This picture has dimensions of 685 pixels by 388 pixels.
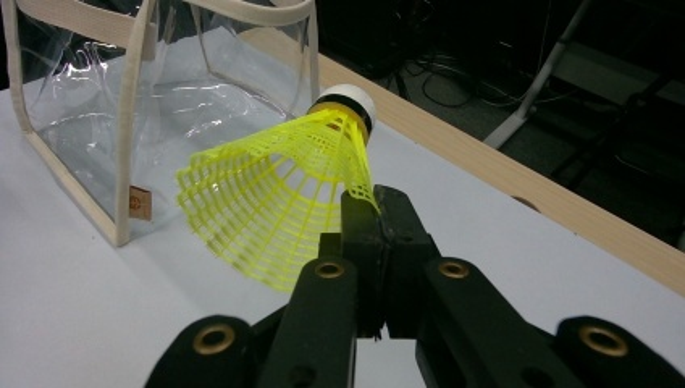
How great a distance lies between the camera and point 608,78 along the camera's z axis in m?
1.283

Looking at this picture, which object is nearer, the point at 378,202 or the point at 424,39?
the point at 378,202

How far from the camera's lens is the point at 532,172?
455 millimetres

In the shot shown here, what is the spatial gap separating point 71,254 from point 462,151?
44.3cm

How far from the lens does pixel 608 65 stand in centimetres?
126.9

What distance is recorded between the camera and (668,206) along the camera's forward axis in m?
1.339

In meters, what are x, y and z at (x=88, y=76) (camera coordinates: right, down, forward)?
(-0.299, -0.138, 0.410)

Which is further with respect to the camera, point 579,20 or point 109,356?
point 579,20

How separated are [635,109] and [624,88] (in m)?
0.558

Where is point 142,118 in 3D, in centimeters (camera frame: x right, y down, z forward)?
(-23.4, -8.8, 41.1)

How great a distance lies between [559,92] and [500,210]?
1.463 metres

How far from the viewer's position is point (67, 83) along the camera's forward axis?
14.98 inches

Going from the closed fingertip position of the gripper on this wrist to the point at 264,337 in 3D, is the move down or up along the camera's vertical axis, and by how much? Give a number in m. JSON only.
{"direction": "down", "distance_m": 0.020}

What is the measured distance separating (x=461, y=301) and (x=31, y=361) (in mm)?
311

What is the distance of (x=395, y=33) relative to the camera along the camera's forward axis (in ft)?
5.396

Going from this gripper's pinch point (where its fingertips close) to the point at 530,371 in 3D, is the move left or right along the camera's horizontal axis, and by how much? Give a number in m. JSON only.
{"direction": "right", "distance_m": 0.017}

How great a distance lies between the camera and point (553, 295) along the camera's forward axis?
0.313 metres

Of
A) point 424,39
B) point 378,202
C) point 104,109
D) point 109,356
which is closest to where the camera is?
point 378,202

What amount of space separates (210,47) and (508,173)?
463 mm

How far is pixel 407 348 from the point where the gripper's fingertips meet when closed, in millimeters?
200

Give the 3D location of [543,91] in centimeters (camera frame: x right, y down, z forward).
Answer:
(87.6, -44.4, 151.5)

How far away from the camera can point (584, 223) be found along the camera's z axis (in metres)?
0.405

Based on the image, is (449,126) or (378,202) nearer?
(378,202)

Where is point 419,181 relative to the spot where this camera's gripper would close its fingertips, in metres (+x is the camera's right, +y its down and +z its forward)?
(0.077, -0.020, 0.280)

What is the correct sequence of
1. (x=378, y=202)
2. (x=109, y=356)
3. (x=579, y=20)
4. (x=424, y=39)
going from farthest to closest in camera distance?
(x=424, y=39), (x=579, y=20), (x=109, y=356), (x=378, y=202)

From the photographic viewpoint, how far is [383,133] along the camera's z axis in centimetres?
44.3

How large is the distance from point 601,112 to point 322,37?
141.2cm
